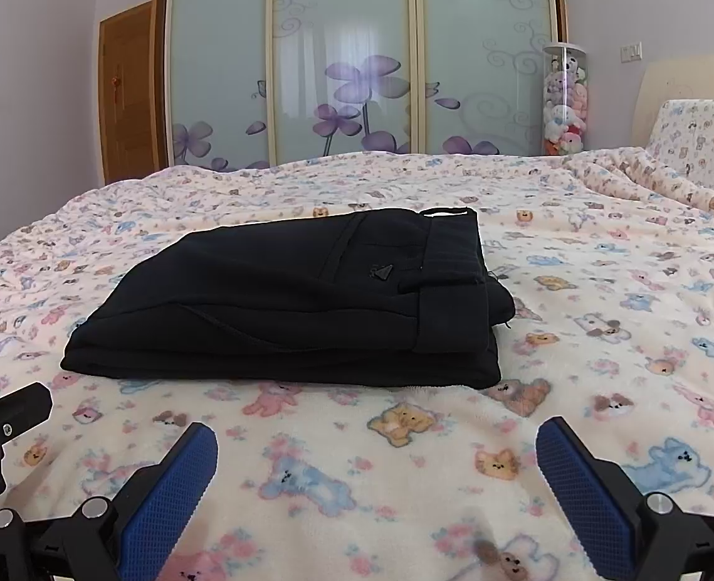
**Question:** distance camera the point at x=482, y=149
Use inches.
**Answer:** ~82.0 inches

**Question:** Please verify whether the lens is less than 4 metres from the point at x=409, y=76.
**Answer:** yes

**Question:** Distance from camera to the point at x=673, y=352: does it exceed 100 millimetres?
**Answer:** yes

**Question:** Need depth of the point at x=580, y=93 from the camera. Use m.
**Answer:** ~1.626 metres

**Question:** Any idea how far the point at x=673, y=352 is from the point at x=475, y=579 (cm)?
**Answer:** ~22.4 centimetres

